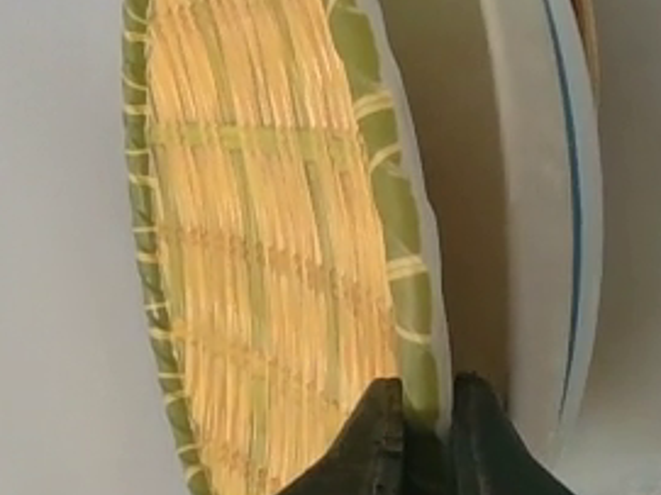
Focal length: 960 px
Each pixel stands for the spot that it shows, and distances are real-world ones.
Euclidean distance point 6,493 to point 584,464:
17.8 cm
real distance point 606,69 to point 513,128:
7.6 cm
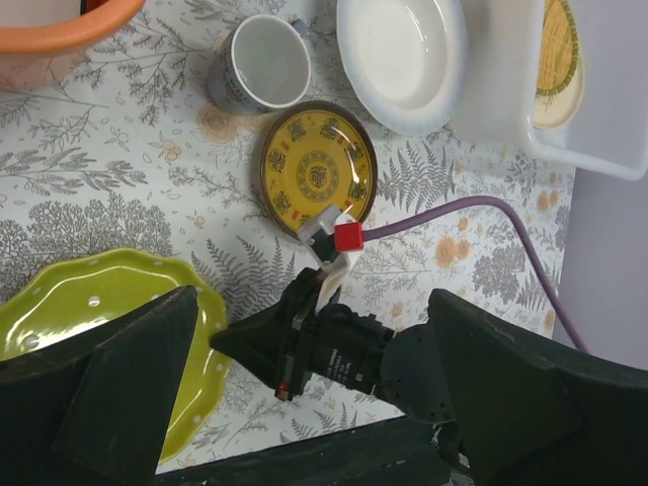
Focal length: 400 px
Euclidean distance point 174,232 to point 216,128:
10.4 cm
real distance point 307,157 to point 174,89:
14.4 cm
